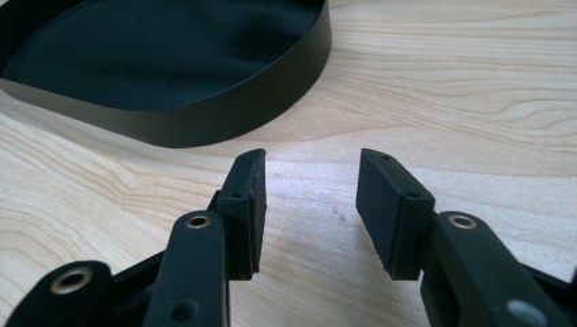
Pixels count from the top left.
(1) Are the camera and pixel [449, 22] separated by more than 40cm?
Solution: no
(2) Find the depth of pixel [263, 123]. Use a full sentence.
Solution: Seen from the camera, pixel [263, 123] lies at a depth of 15.4cm.
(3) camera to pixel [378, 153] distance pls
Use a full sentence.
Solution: Pixel [378, 153] lies at roughly 9.3cm from the camera.
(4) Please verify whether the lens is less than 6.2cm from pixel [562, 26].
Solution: no
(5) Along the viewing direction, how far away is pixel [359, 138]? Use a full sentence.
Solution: The camera sees pixel [359, 138] at a depth of 13.8cm.
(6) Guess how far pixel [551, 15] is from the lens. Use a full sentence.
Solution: Pixel [551, 15] sits 15.5cm from the camera.
